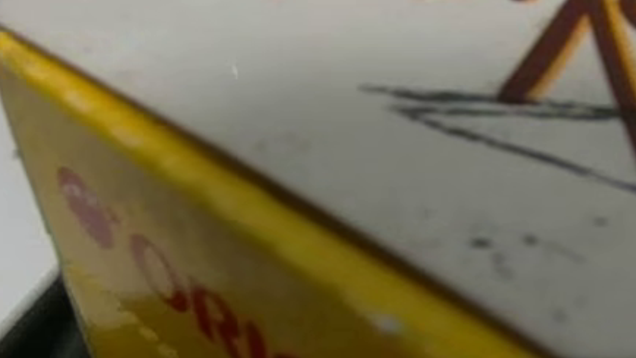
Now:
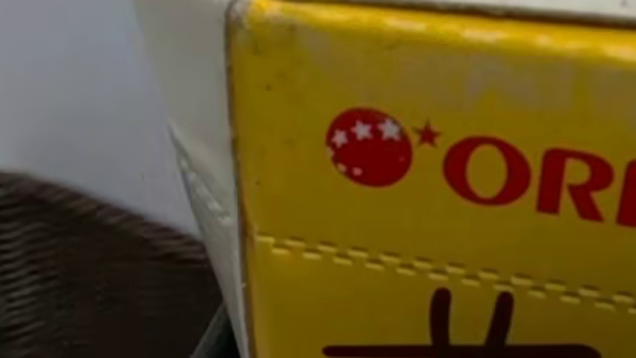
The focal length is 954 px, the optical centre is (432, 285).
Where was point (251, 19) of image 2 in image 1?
moved
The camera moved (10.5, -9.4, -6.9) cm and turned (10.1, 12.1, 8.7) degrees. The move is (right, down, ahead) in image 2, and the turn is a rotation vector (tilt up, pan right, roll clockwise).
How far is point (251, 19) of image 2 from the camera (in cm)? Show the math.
Match in image 1: it moved, so can't triangulate
Estimated depth ~ 5.3 cm
